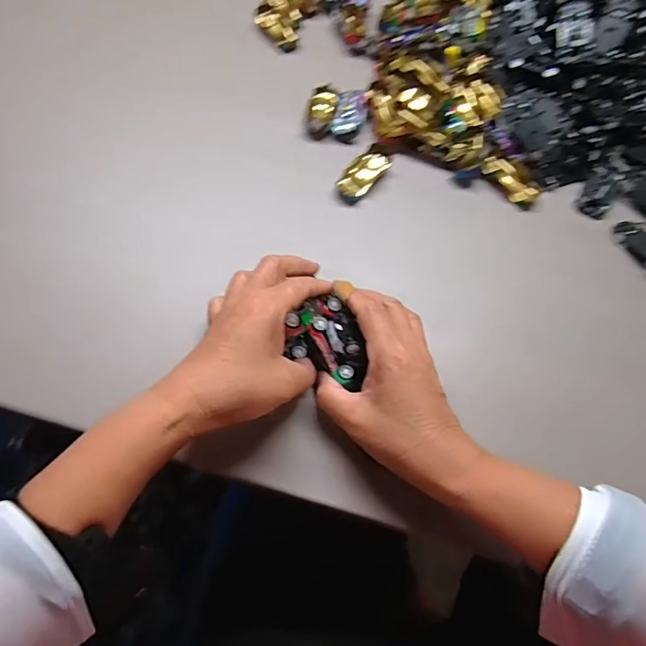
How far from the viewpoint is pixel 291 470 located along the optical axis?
0.330 meters

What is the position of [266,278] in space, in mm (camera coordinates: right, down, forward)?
(-40, -31, 324)

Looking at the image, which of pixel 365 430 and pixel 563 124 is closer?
pixel 365 430

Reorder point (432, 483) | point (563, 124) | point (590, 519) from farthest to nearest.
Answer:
point (563, 124) → point (432, 483) → point (590, 519)

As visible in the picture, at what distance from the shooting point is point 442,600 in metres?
0.531

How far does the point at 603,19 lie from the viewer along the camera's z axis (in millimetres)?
492

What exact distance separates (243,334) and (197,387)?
4.3cm

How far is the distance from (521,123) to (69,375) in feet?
2.150

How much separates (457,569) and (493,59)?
1.915ft

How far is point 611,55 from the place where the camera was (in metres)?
0.490

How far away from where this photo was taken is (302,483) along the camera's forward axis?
1.071 feet

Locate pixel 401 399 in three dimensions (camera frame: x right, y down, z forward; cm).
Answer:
(4.8, 4.8, 28.7)

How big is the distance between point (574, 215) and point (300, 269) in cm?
28.6

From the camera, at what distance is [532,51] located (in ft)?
1.724

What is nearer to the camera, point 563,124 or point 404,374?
point 404,374

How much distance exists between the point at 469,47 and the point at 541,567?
0.537 metres

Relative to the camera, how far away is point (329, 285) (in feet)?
1.135

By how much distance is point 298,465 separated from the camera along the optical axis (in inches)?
13.07

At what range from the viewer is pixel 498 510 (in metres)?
0.258

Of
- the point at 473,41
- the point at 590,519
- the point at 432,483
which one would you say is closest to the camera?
the point at 590,519

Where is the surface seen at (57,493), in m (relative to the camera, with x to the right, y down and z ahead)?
(-0.135, 0.087, 0.230)

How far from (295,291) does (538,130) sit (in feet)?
1.073
